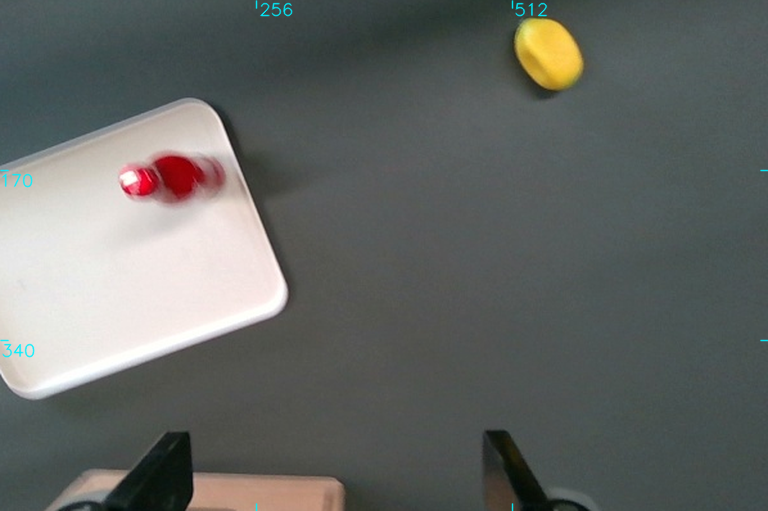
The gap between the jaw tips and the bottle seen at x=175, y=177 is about 36.5 centimetres.
